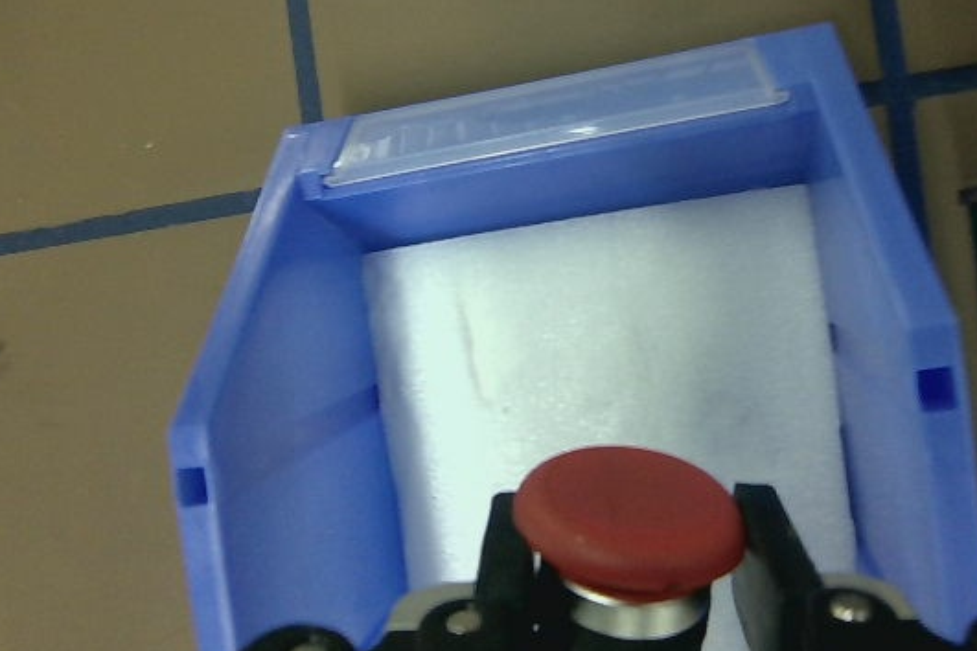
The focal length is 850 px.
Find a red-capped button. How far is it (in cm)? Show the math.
Pixel: (635, 525)
Edges: (516, 494), (743, 551)
Size in the image = √((743 − 516)² + (551 − 494)²) = 234 px
Physical size ≈ 3.8 cm
Depth = focal length × physical size ÷ size in the image = 850 × 3.8 ÷ 234 = 13.8 cm
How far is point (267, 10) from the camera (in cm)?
37.2
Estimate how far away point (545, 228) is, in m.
0.328
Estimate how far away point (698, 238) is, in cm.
31.9
